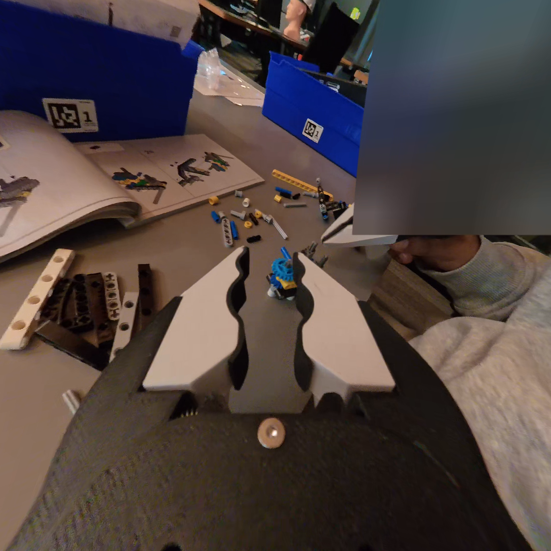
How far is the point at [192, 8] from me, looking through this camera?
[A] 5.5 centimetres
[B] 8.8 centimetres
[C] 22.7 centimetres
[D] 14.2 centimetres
C
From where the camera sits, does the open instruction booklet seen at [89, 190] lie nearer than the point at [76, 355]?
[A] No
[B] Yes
A
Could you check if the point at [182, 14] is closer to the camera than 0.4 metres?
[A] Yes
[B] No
A
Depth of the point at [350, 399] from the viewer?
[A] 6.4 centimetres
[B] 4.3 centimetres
A
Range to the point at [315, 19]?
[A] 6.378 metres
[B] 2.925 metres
B
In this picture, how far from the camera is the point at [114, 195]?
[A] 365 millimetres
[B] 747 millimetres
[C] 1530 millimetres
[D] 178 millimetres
D
